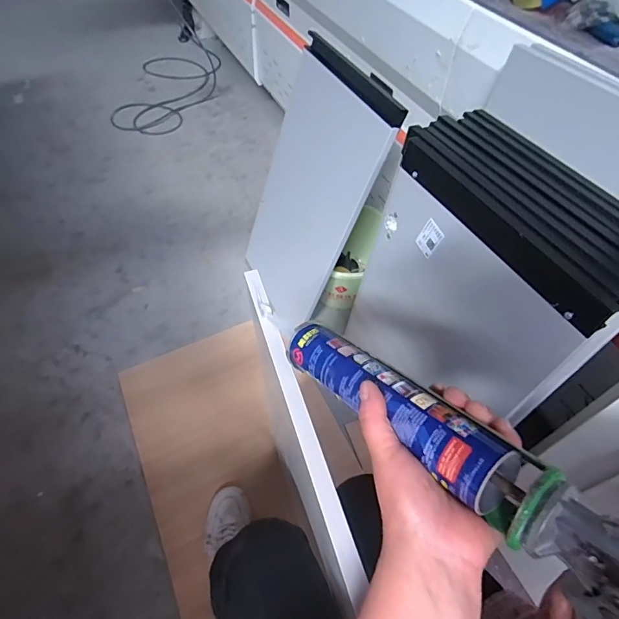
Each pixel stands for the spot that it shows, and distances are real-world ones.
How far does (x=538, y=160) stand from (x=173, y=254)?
1211mm

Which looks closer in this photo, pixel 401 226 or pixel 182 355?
pixel 401 226

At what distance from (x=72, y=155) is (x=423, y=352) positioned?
1.887 metres

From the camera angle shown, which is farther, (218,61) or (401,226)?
(218,61)

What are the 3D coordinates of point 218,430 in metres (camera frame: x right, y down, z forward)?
(-0.234, 0.313, 1.096)

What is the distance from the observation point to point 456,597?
24.6 cm

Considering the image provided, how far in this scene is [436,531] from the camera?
0.851 ft

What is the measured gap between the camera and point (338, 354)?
369mm

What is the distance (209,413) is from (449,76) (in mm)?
966

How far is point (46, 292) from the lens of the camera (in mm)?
1394

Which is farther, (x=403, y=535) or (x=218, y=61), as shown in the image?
(x=218, y=61)

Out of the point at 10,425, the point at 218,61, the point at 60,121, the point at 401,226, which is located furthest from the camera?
the point at 218,61

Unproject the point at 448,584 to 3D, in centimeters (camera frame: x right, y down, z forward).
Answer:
(8.1, 16.0, 24.8)

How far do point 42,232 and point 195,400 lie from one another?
39.35 inches

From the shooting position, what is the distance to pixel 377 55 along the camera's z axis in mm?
1108

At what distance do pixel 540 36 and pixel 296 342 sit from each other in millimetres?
702

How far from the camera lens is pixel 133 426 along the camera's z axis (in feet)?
3.662

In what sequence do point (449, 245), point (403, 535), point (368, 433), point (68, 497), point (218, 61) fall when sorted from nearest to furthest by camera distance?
point (403, 535)
point (368, 433)
point (449, 245)
point (68, 497)
point (218, 61)

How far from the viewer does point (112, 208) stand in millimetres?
1696

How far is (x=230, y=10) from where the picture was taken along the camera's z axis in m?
1.878

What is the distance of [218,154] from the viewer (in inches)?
75.52

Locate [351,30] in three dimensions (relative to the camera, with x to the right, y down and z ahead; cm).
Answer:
(11.7, -78.1, 119.3)

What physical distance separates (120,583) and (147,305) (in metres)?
0.776
